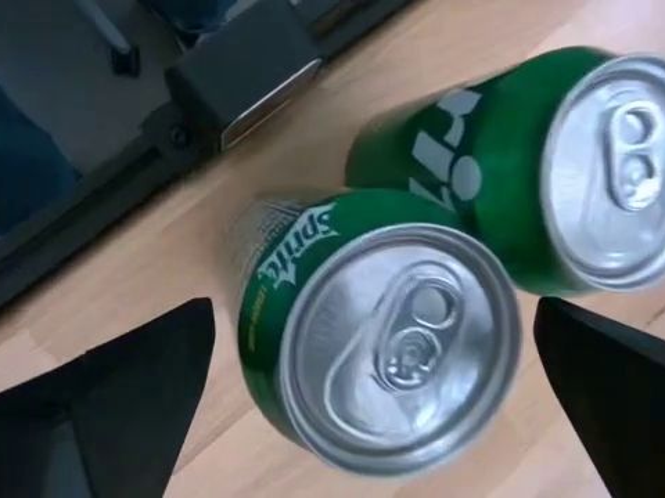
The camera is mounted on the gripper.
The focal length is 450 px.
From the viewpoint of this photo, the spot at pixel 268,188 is 8in away.
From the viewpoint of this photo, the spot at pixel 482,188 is 4in away.
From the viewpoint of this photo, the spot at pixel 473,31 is 9in away.
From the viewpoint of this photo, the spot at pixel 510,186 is 4in away.
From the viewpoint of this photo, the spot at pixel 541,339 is 5in away.
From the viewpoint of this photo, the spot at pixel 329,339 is 3in away.
